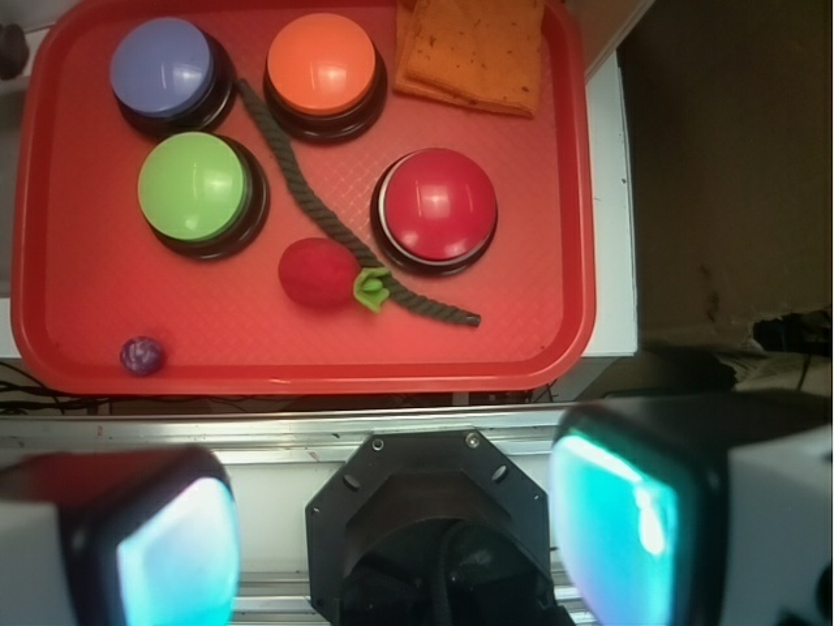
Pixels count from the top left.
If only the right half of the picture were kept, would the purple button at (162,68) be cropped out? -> yes
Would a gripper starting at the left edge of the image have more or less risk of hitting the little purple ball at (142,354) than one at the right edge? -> more
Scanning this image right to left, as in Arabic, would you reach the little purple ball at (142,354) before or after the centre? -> after
